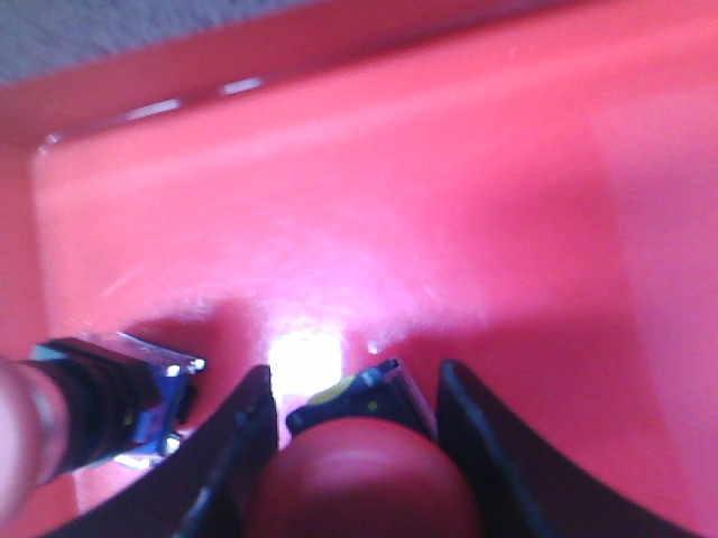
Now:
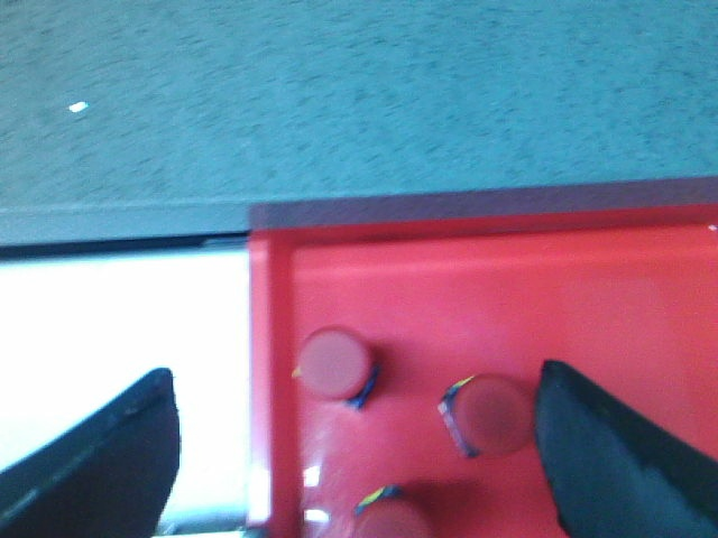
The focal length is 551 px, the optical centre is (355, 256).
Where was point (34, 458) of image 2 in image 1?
on the gripper
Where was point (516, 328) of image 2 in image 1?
[470, 232]
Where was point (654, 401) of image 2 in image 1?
out of view
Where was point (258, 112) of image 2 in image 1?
out of view
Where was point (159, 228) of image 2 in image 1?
out of view
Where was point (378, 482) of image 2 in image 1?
out of view
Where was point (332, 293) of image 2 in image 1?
[110, 224]
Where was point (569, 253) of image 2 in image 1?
[567, 51]
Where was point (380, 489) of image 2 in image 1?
out of view
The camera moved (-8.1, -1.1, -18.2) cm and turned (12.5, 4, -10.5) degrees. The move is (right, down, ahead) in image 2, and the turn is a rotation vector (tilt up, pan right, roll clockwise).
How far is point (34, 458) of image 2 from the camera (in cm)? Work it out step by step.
Match in image 1: it moves with the camera, so can't triangulate
Estimated depth ≈ 8.0 cm
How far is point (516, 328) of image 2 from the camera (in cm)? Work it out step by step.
Match in image 1: (470, 232)
Lens distortion: small
With the camera's turn undone = (470, 232) rotated by (-12.5, -4, 10.5) degrees = (424, 370)
Parallax in x = 424 − 516 = -92 px
Pixels from centre = 424 − 355 = 69 px
Depth = (focal length × move right − pixels from centre × move ahead) ÷ parallax = (551 × (-8.1) − 69 × (-18.2)) ÷ (-92) = (-4463.1 − (-1255.8)) ÷ (-92) = -3207.3 ÷ (-92) = 34.9 cm
